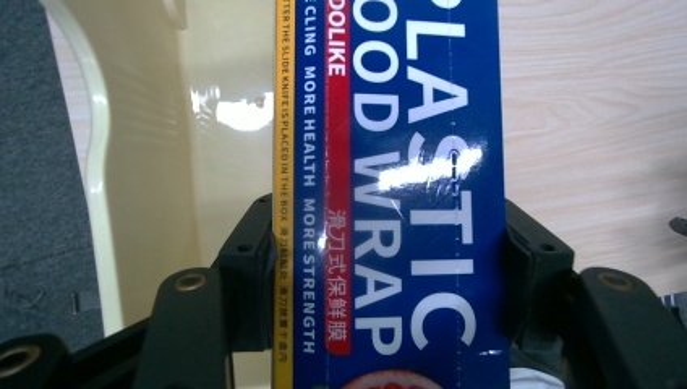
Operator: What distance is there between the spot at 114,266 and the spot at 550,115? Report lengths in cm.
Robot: 43.6 cm
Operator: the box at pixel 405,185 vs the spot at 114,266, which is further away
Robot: the spot at 114,266
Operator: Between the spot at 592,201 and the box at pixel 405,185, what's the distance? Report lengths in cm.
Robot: 44.1 cm
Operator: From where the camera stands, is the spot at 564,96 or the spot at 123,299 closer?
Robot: the spot at 123,299
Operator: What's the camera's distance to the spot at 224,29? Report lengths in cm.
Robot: 33.3 cm
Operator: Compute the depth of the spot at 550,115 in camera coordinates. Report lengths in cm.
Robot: 39.6 cm
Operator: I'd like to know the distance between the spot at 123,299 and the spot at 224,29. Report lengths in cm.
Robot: 25.5 cm
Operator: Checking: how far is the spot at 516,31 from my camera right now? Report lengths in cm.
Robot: 38.0 cm
